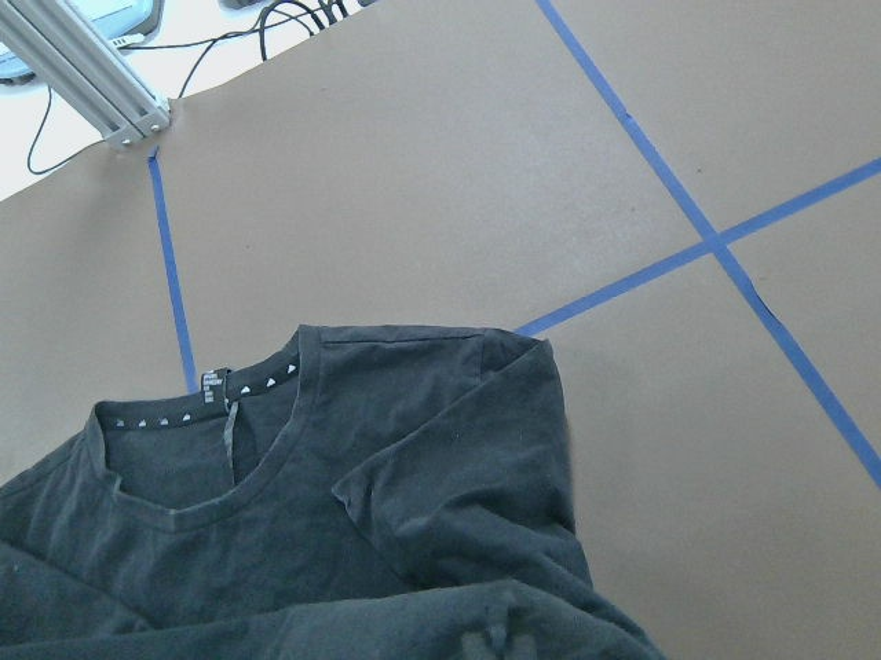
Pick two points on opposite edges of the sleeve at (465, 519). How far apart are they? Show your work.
Actual size ~ 13.0 cm
Opposite edges: (376, 548), (570, 485)
Apparent size = sqrt((570 - 376)**2 + (548 - 485)**2) = 204 px
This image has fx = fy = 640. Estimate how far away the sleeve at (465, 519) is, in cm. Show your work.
Depth = focal length * actual size / apparent size = 640 * 13.0 / 204 = 40.8 cm
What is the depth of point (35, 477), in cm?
50.8
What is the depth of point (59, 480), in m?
0.500
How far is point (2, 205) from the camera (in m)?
0.672
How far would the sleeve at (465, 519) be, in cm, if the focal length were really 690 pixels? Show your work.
Depth = focal length * actual size / apparent size = 690 * 13.0 / 204 = 44.0 cm
